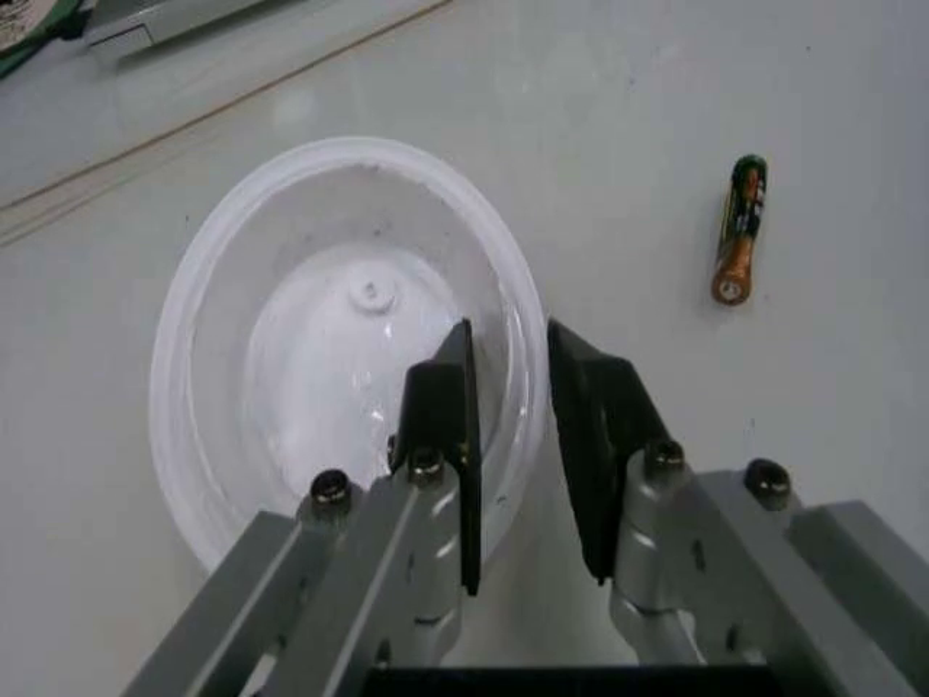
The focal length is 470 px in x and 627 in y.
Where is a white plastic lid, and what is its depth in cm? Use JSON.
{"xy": [304, 334], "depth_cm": 15.9}
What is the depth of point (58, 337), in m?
0.173
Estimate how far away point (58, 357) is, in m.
0.167
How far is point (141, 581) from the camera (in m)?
0.122
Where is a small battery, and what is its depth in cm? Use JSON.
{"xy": [738, 233], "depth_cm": 13.1}
